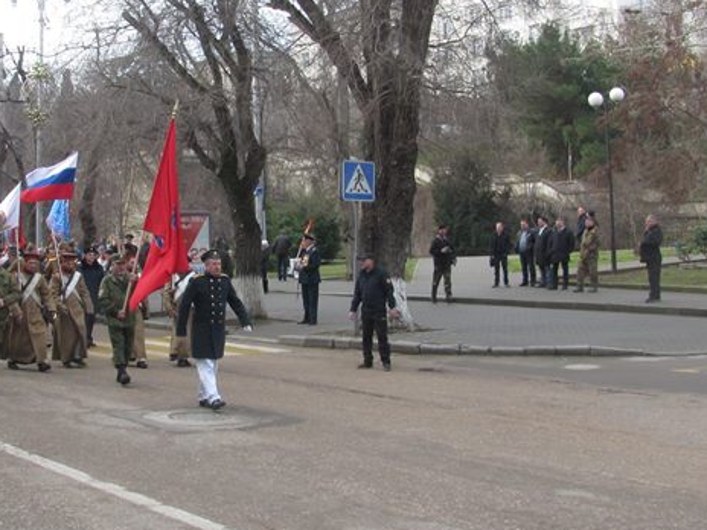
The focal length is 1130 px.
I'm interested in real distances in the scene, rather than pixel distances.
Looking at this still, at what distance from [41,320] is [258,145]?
841 cm

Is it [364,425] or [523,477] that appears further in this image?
[364,425]

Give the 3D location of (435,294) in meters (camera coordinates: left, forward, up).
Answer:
(-1.83, 26.50, -0.68)

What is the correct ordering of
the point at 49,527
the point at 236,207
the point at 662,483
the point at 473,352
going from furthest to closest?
1. the point at 236,207
2. the point at 473,352
3. the point at 662,483
4. the point at 49,527

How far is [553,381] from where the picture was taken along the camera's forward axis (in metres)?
14.7

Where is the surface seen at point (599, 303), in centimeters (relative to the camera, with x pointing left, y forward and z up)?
(-509, 2456, -81)

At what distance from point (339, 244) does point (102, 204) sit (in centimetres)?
1393

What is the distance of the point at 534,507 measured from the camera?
23.5 ft

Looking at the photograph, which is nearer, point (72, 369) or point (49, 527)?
point (49, 527)

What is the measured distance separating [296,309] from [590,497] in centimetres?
1996

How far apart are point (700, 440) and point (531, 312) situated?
14.1 m

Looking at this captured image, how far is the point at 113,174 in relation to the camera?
2951 cm

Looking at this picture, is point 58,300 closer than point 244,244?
Yes

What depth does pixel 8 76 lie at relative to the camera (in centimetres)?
4117

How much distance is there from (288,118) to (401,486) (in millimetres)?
15926

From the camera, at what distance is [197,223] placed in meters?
24.3

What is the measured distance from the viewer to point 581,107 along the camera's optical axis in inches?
2108

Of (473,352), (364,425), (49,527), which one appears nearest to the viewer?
(49,527)

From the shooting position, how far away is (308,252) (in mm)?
23314

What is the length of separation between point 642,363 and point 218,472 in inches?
385

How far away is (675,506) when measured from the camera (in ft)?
23.9

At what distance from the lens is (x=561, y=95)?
173ft

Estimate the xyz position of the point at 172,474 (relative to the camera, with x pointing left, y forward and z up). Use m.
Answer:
(1.32, 8.19, -1.53)
